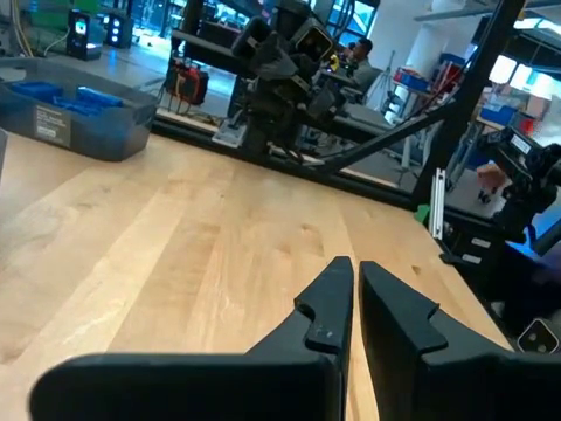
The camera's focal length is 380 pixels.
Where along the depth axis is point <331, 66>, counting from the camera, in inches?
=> Maybe 23.0 inches.
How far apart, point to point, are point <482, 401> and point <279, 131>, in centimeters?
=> The distance is about 72.9 centimeters.
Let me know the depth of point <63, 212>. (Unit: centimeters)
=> 42.6 centimeters from the camera.
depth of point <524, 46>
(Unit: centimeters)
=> Roughly 429.1 centimeters.
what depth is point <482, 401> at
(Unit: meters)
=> Roughly 0.038 meters from the viewpoint.
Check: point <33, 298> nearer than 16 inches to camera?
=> yes
